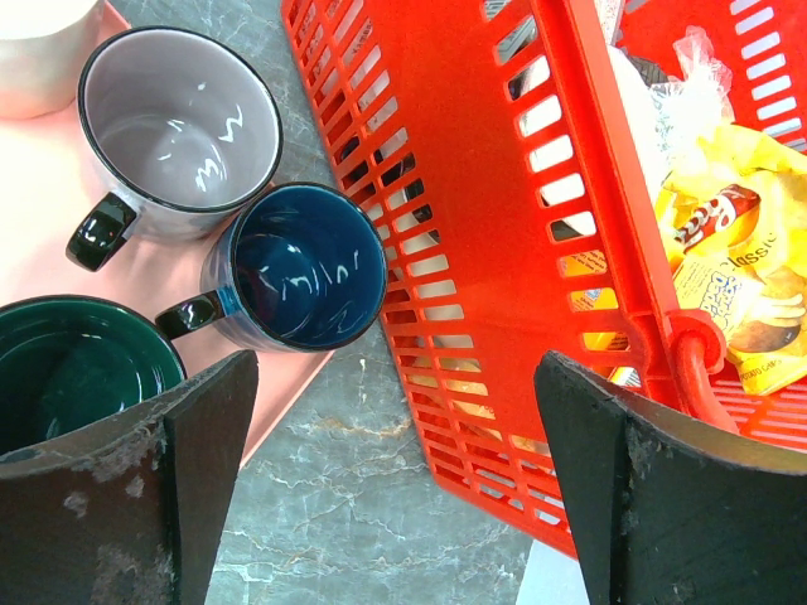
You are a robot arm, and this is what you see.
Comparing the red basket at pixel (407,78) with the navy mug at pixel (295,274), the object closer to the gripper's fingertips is the red basket.
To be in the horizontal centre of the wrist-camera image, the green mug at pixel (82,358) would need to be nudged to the right.
